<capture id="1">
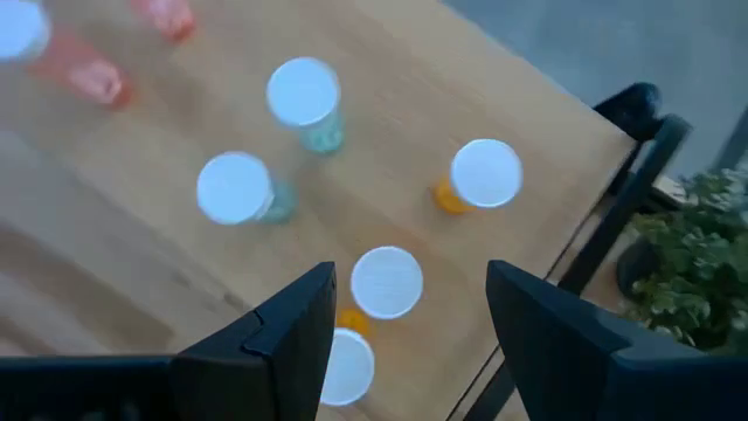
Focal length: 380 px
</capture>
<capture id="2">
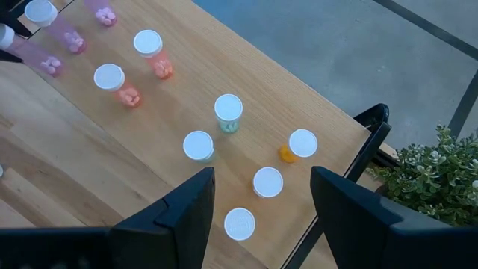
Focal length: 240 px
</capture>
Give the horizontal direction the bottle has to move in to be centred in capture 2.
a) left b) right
b
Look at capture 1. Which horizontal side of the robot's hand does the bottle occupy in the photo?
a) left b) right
a
